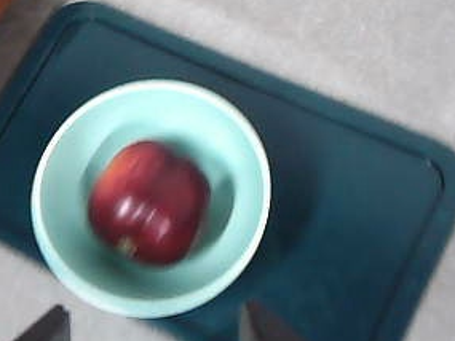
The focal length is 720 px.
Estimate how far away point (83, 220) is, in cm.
39.7
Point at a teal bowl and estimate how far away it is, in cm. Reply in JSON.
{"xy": [235, 227], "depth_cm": 37.2}
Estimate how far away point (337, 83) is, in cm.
42.2
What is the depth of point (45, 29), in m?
0.459
